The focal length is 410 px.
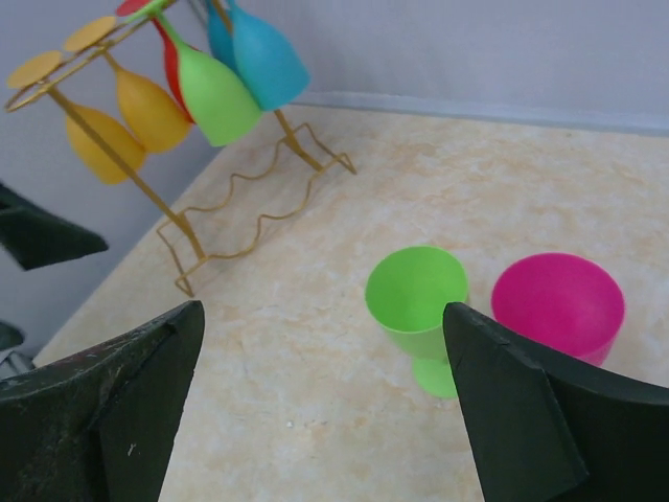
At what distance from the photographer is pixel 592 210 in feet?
1.62

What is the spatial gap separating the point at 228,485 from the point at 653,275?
1.684 ft

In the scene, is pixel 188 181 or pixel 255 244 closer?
pixel 255 244

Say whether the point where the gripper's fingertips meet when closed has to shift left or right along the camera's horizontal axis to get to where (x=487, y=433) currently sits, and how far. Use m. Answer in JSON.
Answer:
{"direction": "right", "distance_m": 0.046}

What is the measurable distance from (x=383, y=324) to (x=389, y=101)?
22.61 inches

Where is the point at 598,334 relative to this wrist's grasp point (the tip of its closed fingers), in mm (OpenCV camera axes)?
(206, 41, 161)

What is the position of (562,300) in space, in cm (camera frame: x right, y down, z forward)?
(18.6, 3.8, 33.0)

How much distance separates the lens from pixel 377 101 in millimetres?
786

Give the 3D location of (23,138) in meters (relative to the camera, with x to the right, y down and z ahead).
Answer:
(-0.515, -0.192, 0.671)

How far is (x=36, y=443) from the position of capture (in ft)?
0.21

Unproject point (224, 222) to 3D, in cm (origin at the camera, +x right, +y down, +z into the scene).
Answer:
(-19.9, -5.8, 74.0)

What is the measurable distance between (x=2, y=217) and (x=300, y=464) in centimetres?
35.6

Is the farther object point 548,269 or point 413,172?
point 413,172

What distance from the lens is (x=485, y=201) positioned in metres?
0.56

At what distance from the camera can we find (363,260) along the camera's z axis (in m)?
0.57

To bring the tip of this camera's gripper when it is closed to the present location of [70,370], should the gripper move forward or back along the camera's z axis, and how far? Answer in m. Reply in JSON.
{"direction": "back", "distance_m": 0.065}

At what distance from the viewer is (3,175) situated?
662 millimetres

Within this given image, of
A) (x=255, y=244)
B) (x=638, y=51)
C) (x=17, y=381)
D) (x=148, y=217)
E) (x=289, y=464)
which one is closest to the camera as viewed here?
(x=17, y=381)

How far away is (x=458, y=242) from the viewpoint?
1.761 ft

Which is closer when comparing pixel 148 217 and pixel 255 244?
pixel 255 244

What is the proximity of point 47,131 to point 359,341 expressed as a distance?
2.097 ft

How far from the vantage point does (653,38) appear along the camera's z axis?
1.568 feet

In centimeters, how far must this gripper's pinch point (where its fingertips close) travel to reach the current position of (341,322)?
38.5

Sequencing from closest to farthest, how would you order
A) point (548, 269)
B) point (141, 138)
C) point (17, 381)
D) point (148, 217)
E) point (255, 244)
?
point (17, 381), point (548, 269), point (141, 138), point (255, 244), point (148, 217)

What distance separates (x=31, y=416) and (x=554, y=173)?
607 mm

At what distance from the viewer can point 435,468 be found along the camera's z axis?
0.39 metres

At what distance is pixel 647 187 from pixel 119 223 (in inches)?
34.64
